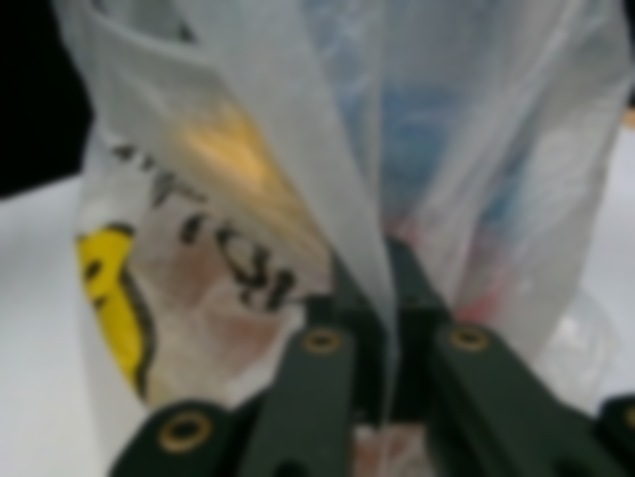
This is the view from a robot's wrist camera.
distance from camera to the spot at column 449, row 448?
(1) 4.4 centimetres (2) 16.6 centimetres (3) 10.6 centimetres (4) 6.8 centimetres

4

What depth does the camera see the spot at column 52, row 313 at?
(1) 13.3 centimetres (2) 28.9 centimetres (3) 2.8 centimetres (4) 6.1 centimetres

2

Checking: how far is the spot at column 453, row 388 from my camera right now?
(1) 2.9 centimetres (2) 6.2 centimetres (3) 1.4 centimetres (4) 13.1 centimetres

2

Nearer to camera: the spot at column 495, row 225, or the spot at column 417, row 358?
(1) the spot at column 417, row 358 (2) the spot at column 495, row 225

1

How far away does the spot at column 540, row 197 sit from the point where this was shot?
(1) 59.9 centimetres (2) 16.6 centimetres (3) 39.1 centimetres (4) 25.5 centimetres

2

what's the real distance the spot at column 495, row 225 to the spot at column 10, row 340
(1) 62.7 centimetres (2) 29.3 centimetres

2

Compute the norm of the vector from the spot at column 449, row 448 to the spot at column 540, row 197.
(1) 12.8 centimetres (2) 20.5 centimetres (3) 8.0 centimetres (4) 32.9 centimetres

1

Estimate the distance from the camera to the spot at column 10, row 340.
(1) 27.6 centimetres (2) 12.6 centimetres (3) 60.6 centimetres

1

